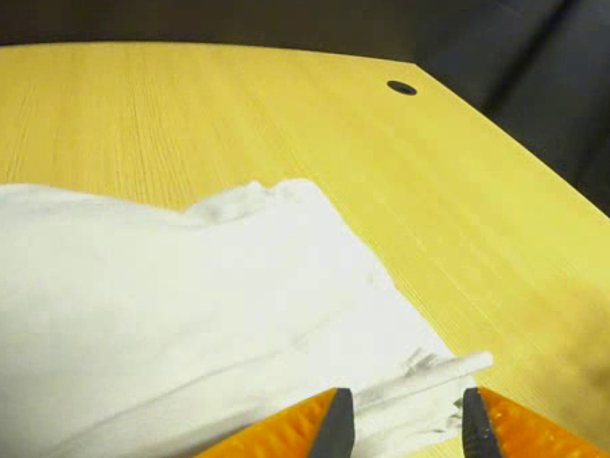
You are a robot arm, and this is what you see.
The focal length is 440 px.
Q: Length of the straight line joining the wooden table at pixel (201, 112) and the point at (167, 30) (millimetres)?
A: 221 mm.
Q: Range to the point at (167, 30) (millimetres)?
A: 557 mm.
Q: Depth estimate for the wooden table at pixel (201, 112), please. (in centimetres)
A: 46.5 cm.
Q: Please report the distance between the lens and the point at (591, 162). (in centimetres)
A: 84.0 cm.
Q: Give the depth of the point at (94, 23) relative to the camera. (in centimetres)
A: 50.5 cm.
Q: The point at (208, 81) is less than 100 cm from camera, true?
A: Yes.
